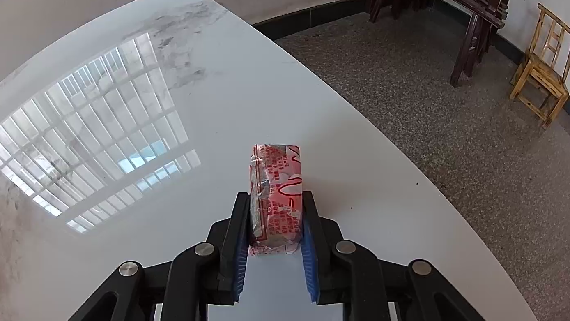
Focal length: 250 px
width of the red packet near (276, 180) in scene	0.022 meters
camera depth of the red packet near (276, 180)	0.107 meters
